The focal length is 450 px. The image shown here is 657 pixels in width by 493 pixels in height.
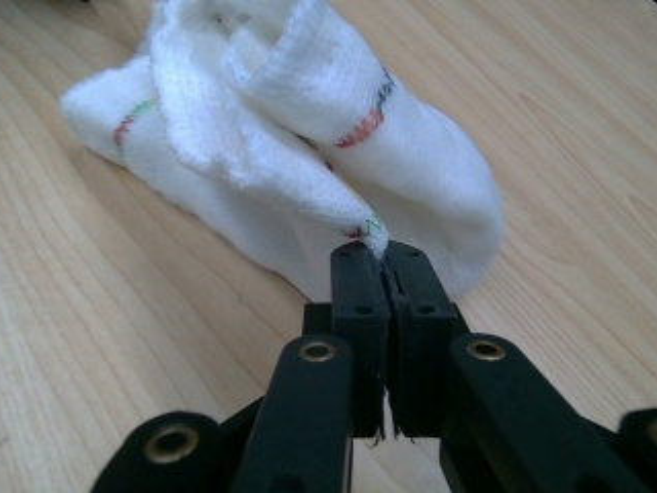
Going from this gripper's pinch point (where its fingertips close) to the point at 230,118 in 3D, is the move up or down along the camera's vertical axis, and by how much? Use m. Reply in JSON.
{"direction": "up", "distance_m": 0.033}

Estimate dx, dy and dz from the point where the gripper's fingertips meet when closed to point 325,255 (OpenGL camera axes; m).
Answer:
(-0.012, 0.004, -0.016)

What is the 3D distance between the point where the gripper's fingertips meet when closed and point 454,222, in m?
0.033

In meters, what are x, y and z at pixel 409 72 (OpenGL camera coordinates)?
(0.042, 0.090, -0.230)

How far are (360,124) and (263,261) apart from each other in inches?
2.88

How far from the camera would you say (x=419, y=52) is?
24.0 centimetres

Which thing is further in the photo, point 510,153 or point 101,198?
point 510,153

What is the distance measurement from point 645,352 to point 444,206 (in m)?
0.115

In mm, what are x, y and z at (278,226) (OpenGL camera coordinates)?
(-16, 6, -141)

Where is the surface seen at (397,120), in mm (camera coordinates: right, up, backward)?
(15, 28, -99)

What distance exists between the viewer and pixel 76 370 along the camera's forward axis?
133 mm

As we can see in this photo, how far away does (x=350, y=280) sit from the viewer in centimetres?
8.7

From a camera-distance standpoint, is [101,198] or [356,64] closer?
[356,64]

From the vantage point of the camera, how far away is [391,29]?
246 millimetres

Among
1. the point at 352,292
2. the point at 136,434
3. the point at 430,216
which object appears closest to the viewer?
the point at 136,434

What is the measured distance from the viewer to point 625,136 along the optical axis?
233 mm

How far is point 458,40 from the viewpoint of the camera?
252mm

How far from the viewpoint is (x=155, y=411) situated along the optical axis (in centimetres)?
13.1

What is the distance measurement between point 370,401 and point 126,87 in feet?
0.452

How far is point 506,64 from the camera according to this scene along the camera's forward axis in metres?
0.248

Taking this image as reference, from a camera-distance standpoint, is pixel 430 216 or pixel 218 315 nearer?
pixel 430 216

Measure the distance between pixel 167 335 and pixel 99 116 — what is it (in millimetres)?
79

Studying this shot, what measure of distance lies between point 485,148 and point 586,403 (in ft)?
0.385

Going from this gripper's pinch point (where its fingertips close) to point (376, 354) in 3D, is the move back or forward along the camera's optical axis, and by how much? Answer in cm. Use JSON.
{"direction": "back", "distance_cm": 3.7}

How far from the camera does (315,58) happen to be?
8.5 centimetres

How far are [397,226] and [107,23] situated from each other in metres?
0.177

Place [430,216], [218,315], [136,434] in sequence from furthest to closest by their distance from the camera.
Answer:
1. [218,315]
2. [430,216]
3. [136,434]
